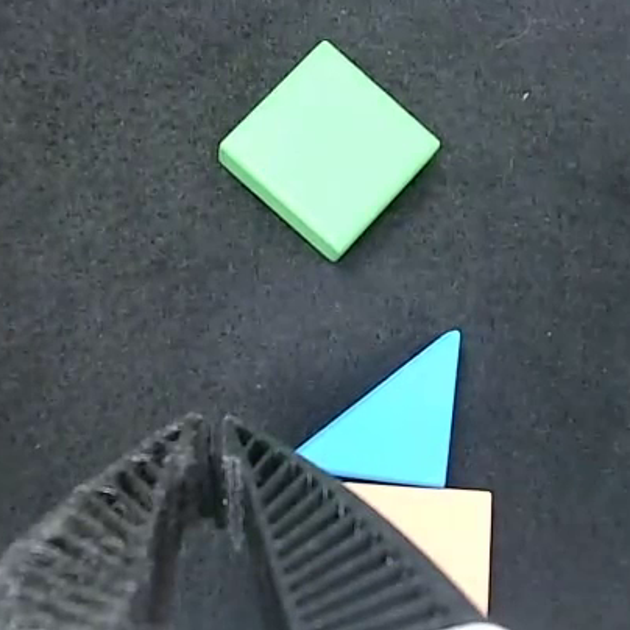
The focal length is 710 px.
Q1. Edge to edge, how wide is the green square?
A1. 3.6 centimeters

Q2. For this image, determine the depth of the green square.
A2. 15.6 centimeters

